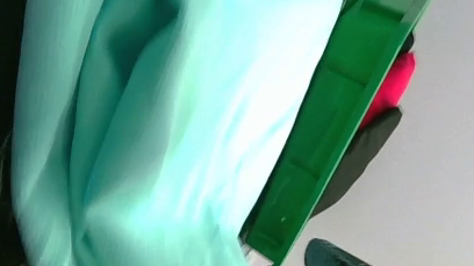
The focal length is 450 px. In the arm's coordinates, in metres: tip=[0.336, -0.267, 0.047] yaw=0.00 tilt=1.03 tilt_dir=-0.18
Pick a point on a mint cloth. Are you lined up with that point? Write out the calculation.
Mint cloth: at (179, 23)
Where the gripper would land if lowered vertically: (86, 195)
Offset right in the picture ≈ 0.023 m
Offset up in the picture ≈ 0.066 m
Picture right, in the arm's axes = (cos(yaw), sin(yaw)) = (cos(0.00), sin(0.00)) = (1.000, 0.000)
Picture up, in the arm's axes = (-sin(yaw), cos(yaw)) = (0.000, 1.000)
Move = offset right * picture right + offset up * picture up = 0.023 * (1.000, 0.000) + 0.066 * (0.000, 1.000) = (0.023, 0.066) m
New position = tip + move = (0.336, -0.267) + (0.023, 0.066) = (0.359, -0.201) m
Distance to move = sqrt(0.023^2 + 0.066^2) = 0.070 m
Lined up (within 0.02 m)? 0.070 >= 0.02, so no
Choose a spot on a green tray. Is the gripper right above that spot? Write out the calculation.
Green tray: at (371, 31)
Where the gripper would land if lowered vertically: (86, 195)
Offset right in the picture ≈ 0.322 m
Offset up in the picture ≈ -0.133 m, ignoring height (the point only appears above the landing spot because of the viewpoint)
Picture right, in the arm's axes = (cos(yaw), sin(yaw)) = (cos(0.00), sin(0.00)) = (1.000, 0.000)
Picture up, in the arm's axes = (-sin(yaw), cos(yaw)) = (0.000, 1.000)
Move = offset right * picture right + offset up * picture up = 0.322 * (1.000, 0.000) + (-0.133) * (0.000, 1.000) = (0.322, -0.133) m
New position = tip + move = (0.336, -0.267) + (0.322, -0.133) = (0.658, -0.400) m
Distance to move = sqrt(0.322^2 + (-0.133)^2) = 0.348 m
Lined up (within 0.02 m)? 0.348 >= 0.02, so no
